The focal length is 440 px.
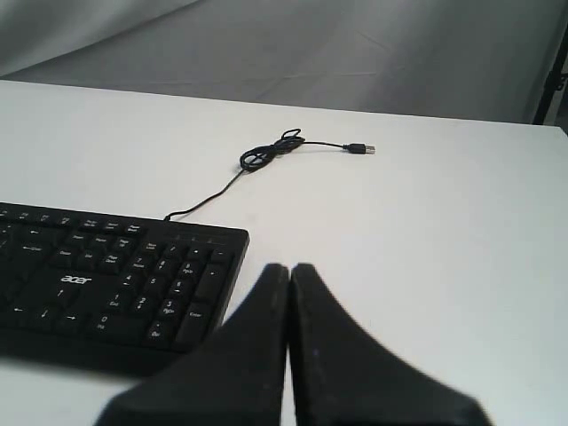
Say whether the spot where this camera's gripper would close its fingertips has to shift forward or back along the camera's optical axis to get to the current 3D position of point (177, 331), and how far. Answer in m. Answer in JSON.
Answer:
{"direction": "forward", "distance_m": 0.164}

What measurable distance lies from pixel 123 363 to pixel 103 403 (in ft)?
0.078

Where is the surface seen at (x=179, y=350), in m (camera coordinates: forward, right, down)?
(0.273, -0.064, 0.096)

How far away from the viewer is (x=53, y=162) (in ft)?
1.629

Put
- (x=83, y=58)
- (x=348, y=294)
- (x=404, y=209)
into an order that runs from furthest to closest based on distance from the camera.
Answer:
(x=83, y=58), (x=404, y=209), (x=348, y=294)

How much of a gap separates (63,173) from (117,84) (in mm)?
630

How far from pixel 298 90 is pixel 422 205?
60.0cm

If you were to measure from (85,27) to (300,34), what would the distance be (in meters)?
0.481

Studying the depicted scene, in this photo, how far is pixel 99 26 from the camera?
38.40 inches

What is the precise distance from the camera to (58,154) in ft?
1.680

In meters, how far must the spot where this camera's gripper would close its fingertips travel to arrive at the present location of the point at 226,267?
0.217

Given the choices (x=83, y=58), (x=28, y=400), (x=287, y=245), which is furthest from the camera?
(x=83, y=58)

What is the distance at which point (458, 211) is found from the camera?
443 mm

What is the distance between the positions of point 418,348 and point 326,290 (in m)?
0.238

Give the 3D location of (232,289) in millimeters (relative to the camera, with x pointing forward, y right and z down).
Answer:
(332, -38, 72)

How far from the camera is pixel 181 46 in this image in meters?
0.974

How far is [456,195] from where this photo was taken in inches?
18.41

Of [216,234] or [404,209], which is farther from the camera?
[404,209]

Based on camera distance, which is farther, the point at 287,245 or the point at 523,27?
the point at 523,27

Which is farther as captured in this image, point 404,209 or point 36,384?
point 404,209

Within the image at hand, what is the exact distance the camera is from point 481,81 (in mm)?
913

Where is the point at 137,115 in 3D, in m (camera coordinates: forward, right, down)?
(0.612, -0.204, -0.110)

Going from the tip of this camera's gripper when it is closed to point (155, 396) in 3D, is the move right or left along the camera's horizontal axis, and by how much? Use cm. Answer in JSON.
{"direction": "left", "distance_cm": 1.8}

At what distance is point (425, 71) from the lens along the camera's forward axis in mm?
920

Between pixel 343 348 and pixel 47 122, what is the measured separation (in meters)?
0.615

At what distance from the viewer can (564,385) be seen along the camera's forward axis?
0.284 metres

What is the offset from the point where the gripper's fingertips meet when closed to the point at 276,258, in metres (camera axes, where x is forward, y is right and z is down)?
(0.256, -0.008, 0.021)
